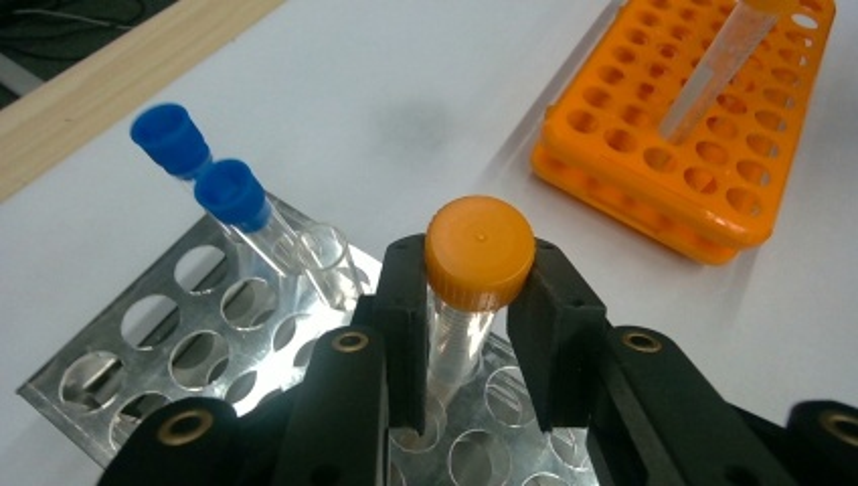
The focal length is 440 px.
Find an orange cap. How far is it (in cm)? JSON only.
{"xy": [480, 241], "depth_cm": 8.6}
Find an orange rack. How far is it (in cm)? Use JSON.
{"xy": [693, 191], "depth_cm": 22.0}
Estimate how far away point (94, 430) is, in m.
0.13
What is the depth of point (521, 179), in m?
0.28
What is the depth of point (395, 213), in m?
0.26
